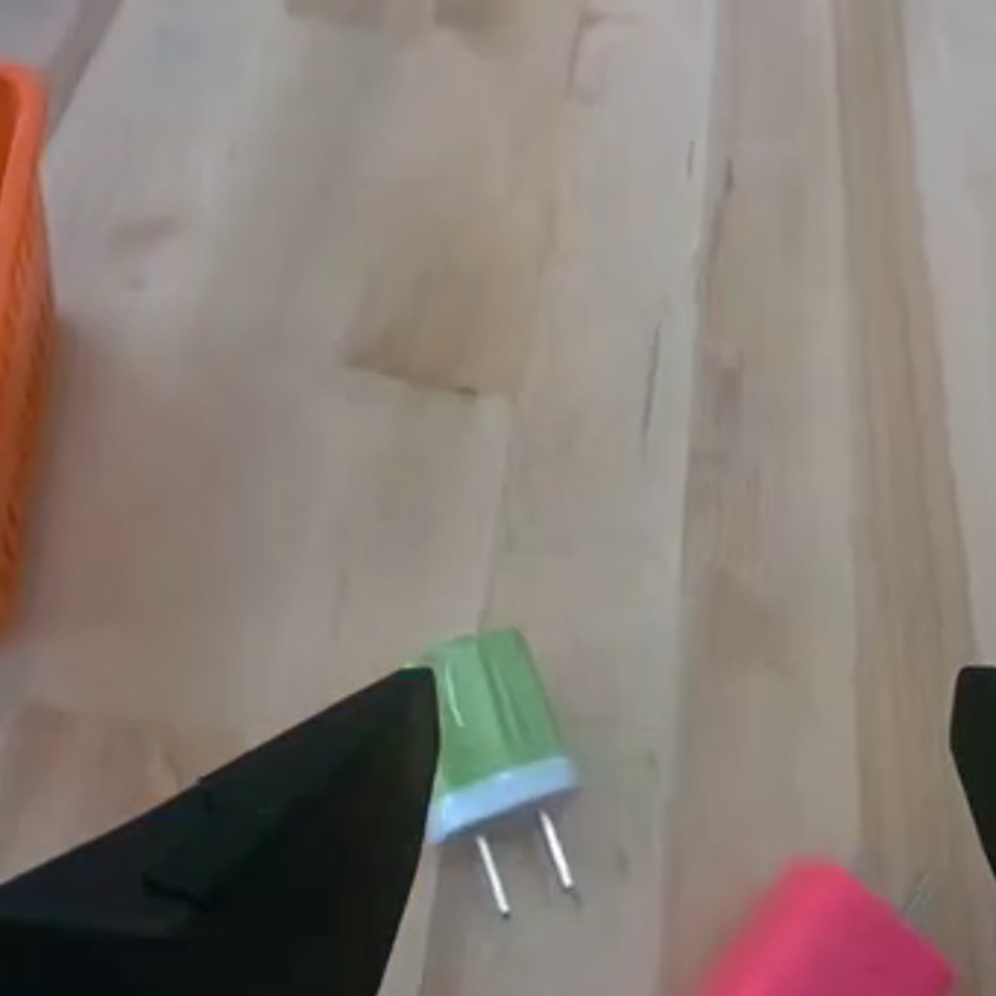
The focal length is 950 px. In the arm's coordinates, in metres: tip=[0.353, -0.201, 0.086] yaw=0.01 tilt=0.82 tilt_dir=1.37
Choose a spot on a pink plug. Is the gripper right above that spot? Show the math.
Pink plug: pixel (821, 962)
Going straight down, the gripper lands at: (567, 831)
Gap right in the picture ≈ 0.040 m
Gap up in the picture ≈ -0.026 m
Picture right, in the arm's axes = (cos(yaw), sin(yaw)) = (cos(0.01), sin(0.01)) = (1.000, 0.010)
Picture up, in the arm's axes = (-sin(yaw), cos(yaw)) = (-0.010, 1.000)
Move = gap right * picture right + gap up * picture up = 0.040 * (1.000, 0.010) + (-0.026) * (-0.010, 1.000) = (0.040, -0.026) m
New position = tip + move = (0.353, -0.201) + (0.040, -0.026) = (0.393, -0.227) m
Length of the move = sqrt(0.040^2 + (-0.026)^2) = 0.048 m
Lined up (within 0.02 m)? 0.048 >= 0.02, so no
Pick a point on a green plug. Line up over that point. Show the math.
Green plug: pixel (490, 733)
Going straight down, the gripper lands at: (567, 831)
Gap right in the picture ≈ -0.019 m
Gap up in the picture ≈ 0.012 m
Picture right, in the arm's axes = (cos(yaw), sin(yaw)) = (cos(0.01), sin(0.01)) = (1.000, 0.010)
Picture up, in the arm's axes = (-sin(yaw), cos(yaw)) = (-0.010, 1.000)
Move = gap right * picture right + gap up * picture up = -0.019 * (1.000, 0.010) + 0.012 * (-0.010, 1.000) = (-0.019, 0.012) m
New position = tip + move = (0.353, -0.201) + (-0.019, 0.012) = (0.334, -0.189) m
Length of the move = sqrt((-0.019)^2 + 0.012^2) = 0.022 m
Lined up already (within 0.02 m)? 0.022 >= 0.02, so no
